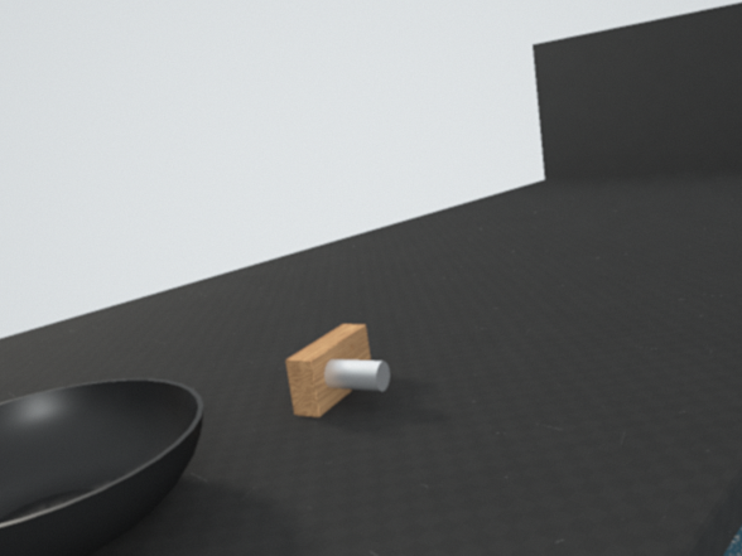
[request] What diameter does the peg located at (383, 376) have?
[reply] About 2.1 centimetres
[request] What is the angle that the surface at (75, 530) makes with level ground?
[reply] About 64 deg
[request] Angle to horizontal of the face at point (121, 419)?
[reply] About 53 deg
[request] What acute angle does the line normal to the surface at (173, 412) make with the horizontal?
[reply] About 27 deg
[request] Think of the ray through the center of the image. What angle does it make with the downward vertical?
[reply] About 78 deg
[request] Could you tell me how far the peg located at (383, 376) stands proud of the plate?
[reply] About 4.3 centimetres
